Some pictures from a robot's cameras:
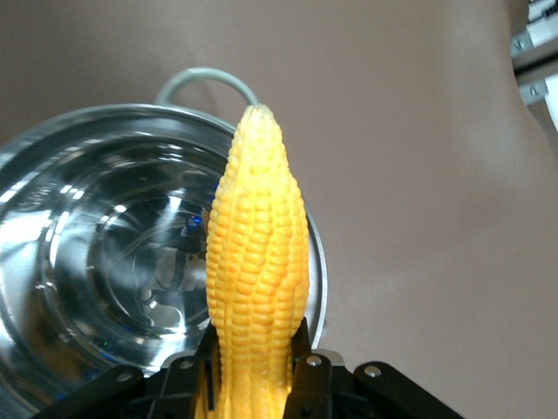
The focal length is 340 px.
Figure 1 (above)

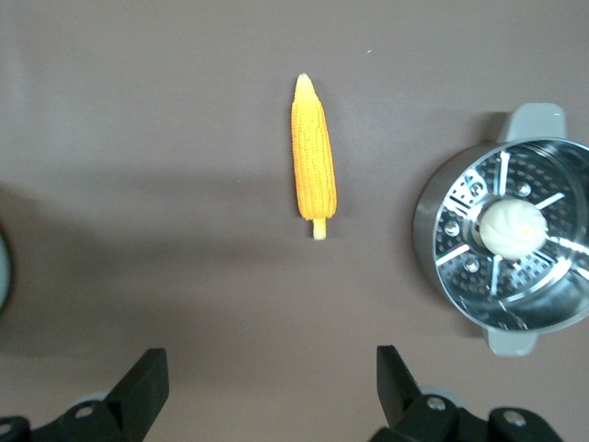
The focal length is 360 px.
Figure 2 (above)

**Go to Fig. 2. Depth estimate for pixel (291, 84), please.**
Around 46 cm.

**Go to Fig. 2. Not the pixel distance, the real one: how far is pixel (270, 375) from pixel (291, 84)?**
Around 42 cm.

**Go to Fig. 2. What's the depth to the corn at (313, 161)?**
Around 44 cm.

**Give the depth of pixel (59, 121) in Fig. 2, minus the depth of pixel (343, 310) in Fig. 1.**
9 cm.

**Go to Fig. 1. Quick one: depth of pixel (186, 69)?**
Around 34 cm.

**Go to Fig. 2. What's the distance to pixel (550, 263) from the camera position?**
Around 49 cm.

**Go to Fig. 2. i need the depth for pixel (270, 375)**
Around 53 cm.

